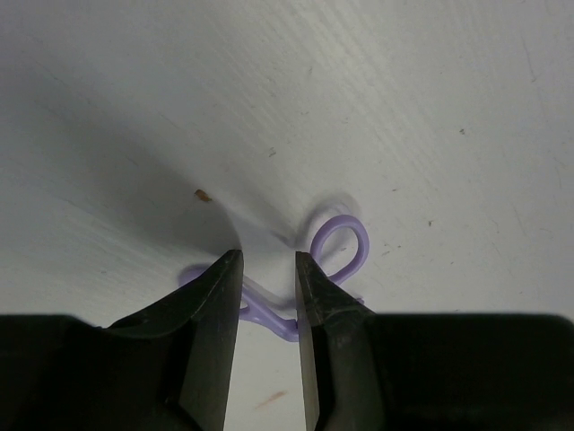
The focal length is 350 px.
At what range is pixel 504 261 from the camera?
202 mm

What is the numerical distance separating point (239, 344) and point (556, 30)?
0.195 m

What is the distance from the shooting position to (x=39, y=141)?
4.14 inches

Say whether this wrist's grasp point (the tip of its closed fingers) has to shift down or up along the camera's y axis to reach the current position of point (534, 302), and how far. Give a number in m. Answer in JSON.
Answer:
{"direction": "down", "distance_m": 0.042}

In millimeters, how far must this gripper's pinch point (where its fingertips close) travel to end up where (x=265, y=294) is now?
33

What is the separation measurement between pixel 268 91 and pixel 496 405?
0.101m

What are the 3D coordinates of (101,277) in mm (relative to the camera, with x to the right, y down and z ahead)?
(-74, 24, 145)

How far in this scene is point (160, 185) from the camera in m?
0.123

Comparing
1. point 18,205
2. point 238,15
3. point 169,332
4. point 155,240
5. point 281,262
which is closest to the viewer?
point 169,332

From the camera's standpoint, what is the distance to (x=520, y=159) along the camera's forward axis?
0.499 feet

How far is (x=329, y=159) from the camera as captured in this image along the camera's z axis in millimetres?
131

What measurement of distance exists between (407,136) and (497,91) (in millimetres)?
36

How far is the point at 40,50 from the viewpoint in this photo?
91 mm

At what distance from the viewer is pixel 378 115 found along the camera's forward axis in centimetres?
12.4

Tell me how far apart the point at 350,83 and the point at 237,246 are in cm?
7.8

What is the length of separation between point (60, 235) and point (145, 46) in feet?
0.250

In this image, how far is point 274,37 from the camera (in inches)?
3.95

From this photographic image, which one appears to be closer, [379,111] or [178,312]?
[178,312]

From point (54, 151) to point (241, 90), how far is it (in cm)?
6.1

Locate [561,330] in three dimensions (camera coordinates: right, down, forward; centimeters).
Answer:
(2.7, 1.1, 3.3)

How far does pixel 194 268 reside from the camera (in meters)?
0.153

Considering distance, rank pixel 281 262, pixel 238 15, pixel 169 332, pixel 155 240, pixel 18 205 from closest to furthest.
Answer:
pixel 169 332
pixel 238 15
pixel 18 205
pixel 155 240
pixel 281 262

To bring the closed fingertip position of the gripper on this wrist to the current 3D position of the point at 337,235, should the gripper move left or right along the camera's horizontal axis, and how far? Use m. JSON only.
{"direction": "right", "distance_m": 0.031}

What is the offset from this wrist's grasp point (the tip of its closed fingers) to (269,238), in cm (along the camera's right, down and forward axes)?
(0.1, -0.8, 0.1)

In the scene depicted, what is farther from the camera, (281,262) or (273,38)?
(281,262)

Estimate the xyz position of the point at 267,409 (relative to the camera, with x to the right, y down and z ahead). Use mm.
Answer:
(-10, 145, 267)

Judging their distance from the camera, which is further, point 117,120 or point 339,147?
point 339,147
